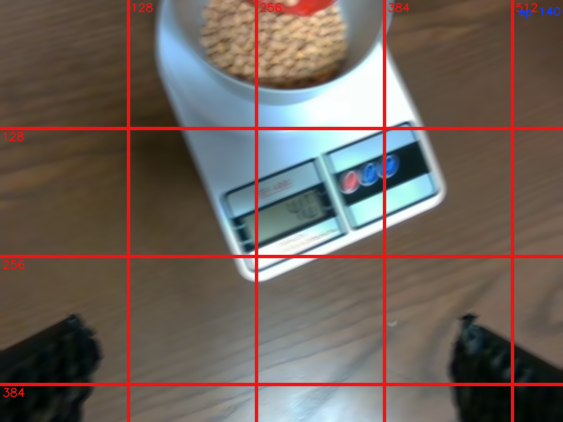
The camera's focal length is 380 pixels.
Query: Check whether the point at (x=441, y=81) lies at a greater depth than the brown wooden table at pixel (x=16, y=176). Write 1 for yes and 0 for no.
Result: 1
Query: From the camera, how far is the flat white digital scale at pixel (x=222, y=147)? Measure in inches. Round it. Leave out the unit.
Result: 10
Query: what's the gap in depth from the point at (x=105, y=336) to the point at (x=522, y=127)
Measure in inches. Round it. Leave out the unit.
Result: 2
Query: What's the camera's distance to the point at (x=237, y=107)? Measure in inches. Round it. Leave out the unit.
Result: 9
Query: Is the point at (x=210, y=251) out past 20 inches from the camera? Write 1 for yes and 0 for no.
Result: 0
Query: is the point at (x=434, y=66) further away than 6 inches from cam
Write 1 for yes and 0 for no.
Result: 1
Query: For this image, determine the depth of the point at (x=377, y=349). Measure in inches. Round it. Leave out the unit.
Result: 10
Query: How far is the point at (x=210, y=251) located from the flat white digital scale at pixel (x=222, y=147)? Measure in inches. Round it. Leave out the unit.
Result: 3
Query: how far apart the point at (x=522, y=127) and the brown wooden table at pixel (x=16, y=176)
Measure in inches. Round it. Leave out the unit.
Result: 15
